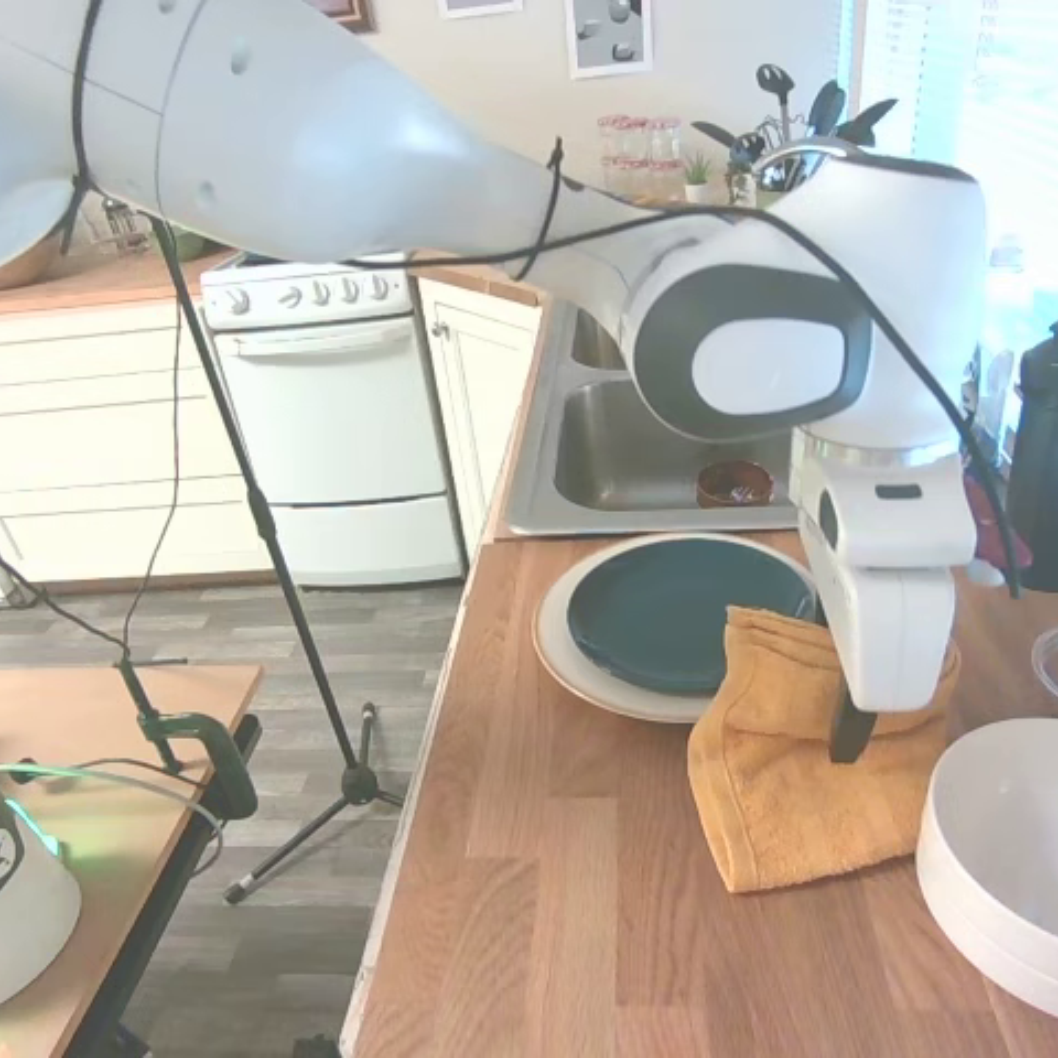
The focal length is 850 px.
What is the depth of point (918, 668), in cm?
41.4
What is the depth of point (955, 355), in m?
0.40
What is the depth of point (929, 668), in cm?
41.4
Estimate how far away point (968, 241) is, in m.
0.38
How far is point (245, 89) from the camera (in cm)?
32.7
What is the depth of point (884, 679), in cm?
41.9
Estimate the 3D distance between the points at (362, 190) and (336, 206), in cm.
1.4
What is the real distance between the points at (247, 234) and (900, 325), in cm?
29.5
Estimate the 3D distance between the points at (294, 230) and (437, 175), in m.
0.09
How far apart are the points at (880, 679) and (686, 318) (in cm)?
20.0
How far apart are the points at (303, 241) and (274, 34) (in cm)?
7.8
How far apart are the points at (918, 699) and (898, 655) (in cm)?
2.8
